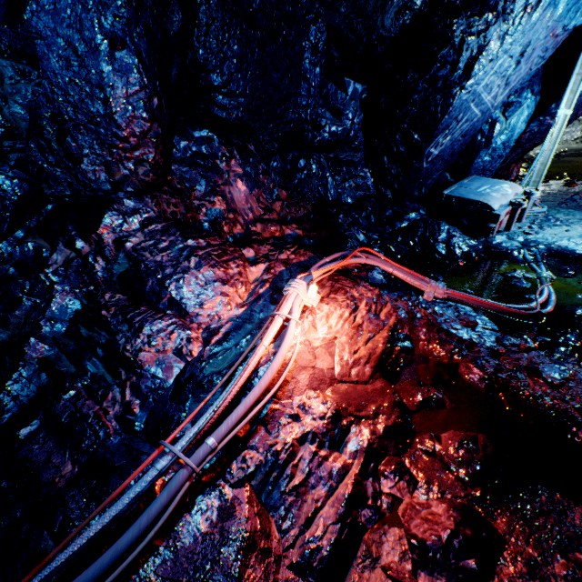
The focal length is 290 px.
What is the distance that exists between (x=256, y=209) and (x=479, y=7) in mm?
3688

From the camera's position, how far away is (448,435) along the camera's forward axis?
2.22m

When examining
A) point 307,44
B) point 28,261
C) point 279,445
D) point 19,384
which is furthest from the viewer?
point 307,44

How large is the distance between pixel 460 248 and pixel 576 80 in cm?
390

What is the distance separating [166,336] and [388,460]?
2010 millimetres

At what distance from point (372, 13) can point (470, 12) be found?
1318 mm

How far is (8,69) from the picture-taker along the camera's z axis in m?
2.08

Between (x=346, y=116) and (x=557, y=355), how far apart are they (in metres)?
4.21

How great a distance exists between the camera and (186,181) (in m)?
3.45

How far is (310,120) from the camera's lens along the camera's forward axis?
418 centimetres

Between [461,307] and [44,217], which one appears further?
[461,307]

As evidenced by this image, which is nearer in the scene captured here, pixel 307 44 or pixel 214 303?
pixel 214 303

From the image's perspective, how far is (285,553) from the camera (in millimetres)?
1659

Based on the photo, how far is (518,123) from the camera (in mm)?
5945

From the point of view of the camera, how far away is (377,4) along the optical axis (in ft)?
10.9

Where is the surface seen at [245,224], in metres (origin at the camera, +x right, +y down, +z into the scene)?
(-0.62, -0.91, 3.95)

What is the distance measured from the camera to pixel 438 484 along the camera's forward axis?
1.96m

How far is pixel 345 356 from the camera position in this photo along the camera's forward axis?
2795mm

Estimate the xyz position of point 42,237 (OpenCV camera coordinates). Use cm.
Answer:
(-221, -47, 259)

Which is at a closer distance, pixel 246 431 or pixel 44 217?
pixel 246 431

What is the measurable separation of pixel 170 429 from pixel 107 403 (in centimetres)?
55

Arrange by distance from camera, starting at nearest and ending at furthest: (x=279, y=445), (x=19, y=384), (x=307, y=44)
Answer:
(x=279, y=445)
(x=19, y=384)
(x=307, y=44)

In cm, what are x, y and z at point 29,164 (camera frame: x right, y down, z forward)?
(-223, -108, 248)
